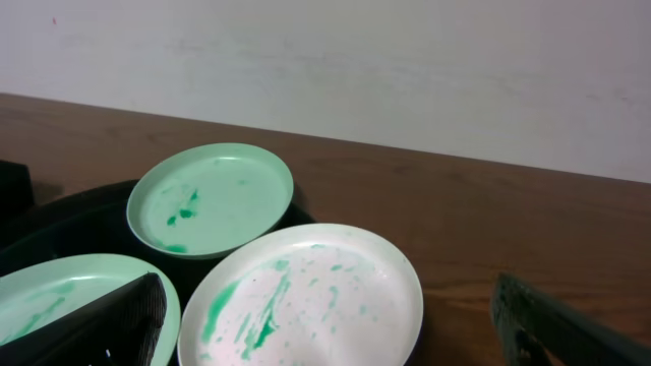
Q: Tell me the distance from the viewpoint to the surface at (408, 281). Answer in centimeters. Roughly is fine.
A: Looks like 27 cm.
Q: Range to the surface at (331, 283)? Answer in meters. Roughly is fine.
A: 0.29 m, roughly.
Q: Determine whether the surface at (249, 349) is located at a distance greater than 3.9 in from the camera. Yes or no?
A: Yes.
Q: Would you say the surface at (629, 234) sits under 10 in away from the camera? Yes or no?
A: No.
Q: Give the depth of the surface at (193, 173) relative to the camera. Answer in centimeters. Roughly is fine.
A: Roughly 42 cm from the viewpoint.
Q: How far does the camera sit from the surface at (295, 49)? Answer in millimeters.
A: Maybe 562 mm.
